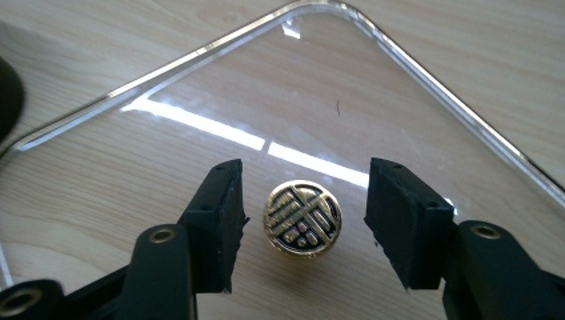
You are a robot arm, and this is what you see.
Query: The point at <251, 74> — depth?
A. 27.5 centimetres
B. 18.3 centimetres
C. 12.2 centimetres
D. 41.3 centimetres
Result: B
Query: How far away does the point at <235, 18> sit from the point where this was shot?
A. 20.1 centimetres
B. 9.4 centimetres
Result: A
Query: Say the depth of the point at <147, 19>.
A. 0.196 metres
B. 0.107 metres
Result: A
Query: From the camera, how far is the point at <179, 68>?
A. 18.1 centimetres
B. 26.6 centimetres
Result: A
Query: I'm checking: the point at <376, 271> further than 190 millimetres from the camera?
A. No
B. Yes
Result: A
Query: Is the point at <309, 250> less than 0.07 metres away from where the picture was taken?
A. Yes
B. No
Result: B
